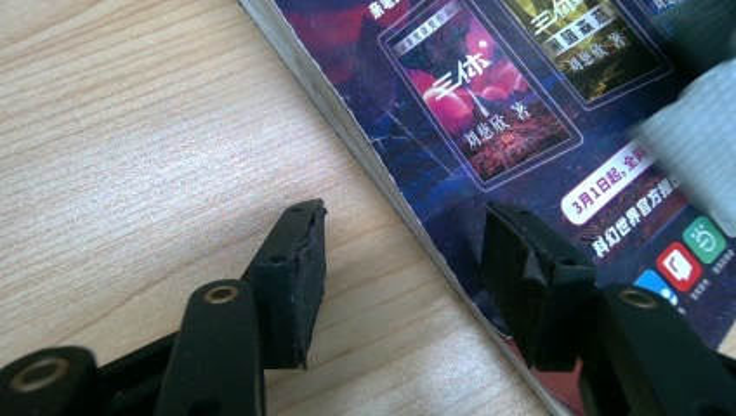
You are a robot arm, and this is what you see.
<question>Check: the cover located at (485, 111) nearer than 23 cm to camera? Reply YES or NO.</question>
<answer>YES</answer>
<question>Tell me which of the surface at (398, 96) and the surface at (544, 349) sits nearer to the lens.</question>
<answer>The surface at (544, 349) sits closer.</answer>
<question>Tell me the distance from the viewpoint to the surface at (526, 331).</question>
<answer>Estimated at 7.5 cm.</answer>
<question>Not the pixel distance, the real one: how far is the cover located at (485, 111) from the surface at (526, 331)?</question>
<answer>Around 7.2 cm, point to point.</answer>
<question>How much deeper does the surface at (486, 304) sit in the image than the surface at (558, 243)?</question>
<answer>Around 2.8 cm, I think.</answer>
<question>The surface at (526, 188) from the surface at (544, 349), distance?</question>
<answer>It's about 4.8 cm.</answer>
